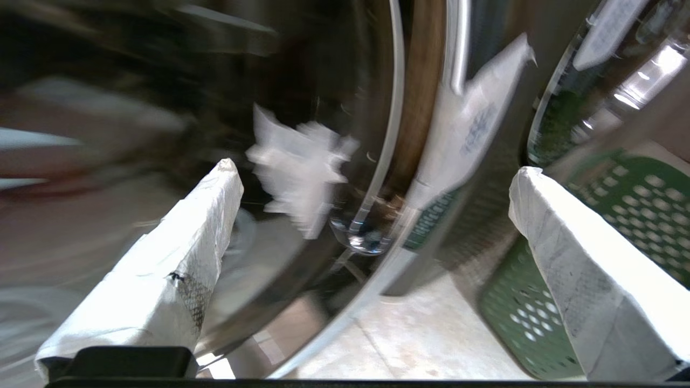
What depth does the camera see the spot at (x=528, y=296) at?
55.5 centimetres or so.
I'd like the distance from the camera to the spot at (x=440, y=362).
68.1 centimetres, roughly.
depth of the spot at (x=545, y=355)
Roughly 58.0 centimetres from the viewpoint.
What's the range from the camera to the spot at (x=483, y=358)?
It's 69.4 centimetres away.
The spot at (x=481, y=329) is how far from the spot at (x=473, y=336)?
I'd say 2.5 centimetres.
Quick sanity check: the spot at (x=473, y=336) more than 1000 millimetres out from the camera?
No
